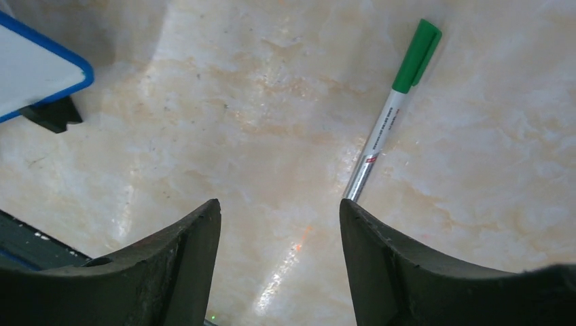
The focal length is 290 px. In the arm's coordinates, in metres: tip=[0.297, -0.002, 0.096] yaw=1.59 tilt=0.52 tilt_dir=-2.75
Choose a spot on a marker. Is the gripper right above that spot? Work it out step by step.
Marker: at (428, 34)
Where the gripper would land: (304, 151)
Offset right in the picture ~ 0.072 m
Offset up in the picture ~ 0.083 m
Picture right, in the arm's axes = (cos(yaw), sin(yaw)) = (cos(1.59), sin(1.59)) = (-0.019, 1.000)
Picture up, in the arm's axes = (-sin(yaw), cos(yaw)) = (-1.000, -0.019)
Move = offset right * picture right + offset up * picture up = 0.072 * (-0.019, 1.000) + 0.083 * (-1.000, -0.019) = (-0.084, 0.070) m
New position = tip + move = (0.297, -0.002) + (-0.084, 0.070) = (0.213, 0.068) m
Length of the move = sqrt((-0.084)**2 + 0.070**2) = 0.109 m
Lined up (within 0.02 m)? 0.109 >= 0.02, so no
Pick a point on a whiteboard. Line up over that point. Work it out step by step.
Whiteboard: at (45, 73)
Where the gripper would land: (304, 151)
Offset right in the picture ~ -0.176 m
Offset up in the picture ~ 0.057 m
Picture right, in the arm's axes = (cos(yaw), sin(yaw)) = (cos(1.59), sin(1.59)) = (-0.019, 1.000)
Picture up, in the arm's axes = (-sin(yaw), cos(yaw)) = (-1.000, -0.019)
Move = offset right * picture right + offset up * picture up = -0.176 * (-0.019, 1.000) + 0.057 * (-1.000, -0.019) = (-0.054, -0.177) m
New position = tip + move = (0.297, -0.002) + (-0.054, -0.177) = (0.243, -0.179) m
Length of the move = sqrt((-0.054)**2 + (-0.177)**2) = 0.185 m
Lined up before the move (within 0.02 m)? 0.185 >= 0.02, so no
